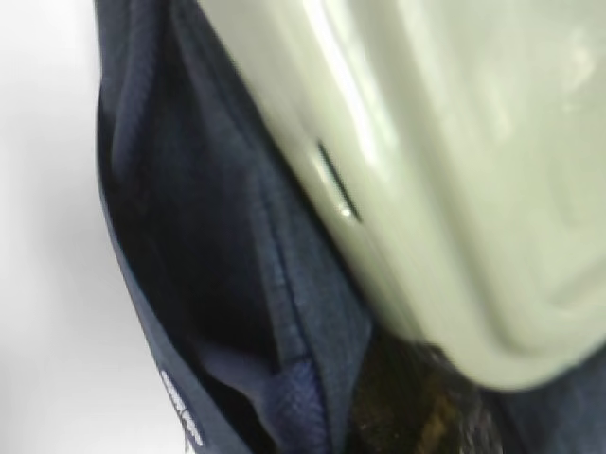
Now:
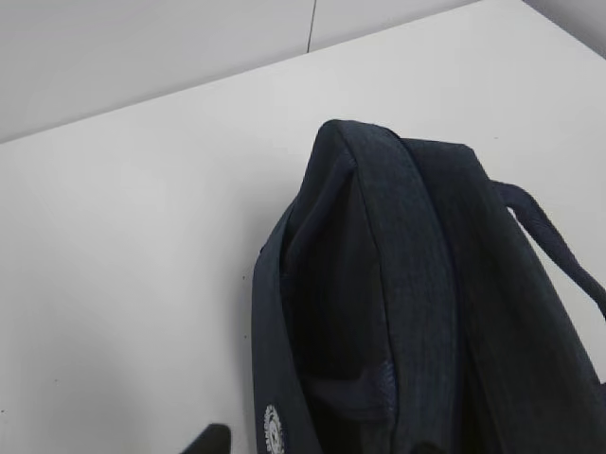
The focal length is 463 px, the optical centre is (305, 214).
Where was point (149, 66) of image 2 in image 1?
out of view
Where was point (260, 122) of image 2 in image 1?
out of view
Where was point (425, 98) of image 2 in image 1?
out of view
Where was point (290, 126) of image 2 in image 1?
out of view
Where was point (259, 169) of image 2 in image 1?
out of view
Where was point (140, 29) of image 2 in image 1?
out of view
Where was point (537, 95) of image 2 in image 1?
out of view
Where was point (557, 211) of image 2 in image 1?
out of view
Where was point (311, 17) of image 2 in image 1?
out of view
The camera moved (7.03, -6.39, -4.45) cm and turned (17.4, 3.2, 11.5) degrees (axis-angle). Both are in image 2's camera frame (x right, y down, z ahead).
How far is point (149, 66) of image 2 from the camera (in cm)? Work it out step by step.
In image 1: out of view, so can't triangulate
Estimated depth ≈ 47.1 cm
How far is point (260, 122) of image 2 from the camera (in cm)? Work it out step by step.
In image 1: out of view, so can't triangulate
Estimated depth ≈ 48.5 cm
